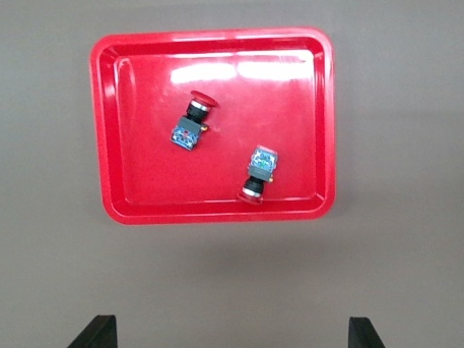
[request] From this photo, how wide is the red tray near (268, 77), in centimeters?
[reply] Best guess: 33.0 centimetres.
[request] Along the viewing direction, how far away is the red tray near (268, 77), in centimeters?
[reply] It's 56.4 centimetres away.
